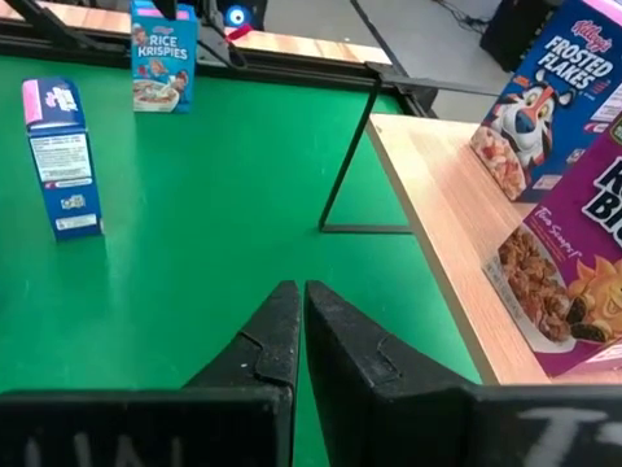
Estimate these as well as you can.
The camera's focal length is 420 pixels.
Q: Please compare the spot at pixel 185,365 and the spot at pixel 178,88 and say which is nearer to the camera.
A: spot at pixel 185,365
Q: Can you tell how far the spot at pixel 29,27 is from the camera? (Unit: inches) Number only.
A: 21.8
Q: Along the viewing direction, how far away is the spot at pixel 84,47? (Unit: inches) Number only.
A: 21.8
Q: What's the 3D distance the spot at pixel 178,88 to the spot at pixel 29,27? (Unit: inches) Number only.
A: 10.2
Q: What distance is there between the spot at pixel 578,335 and the spot at pixel 353,77? (Unit: inches) Number only.
A: 23.2
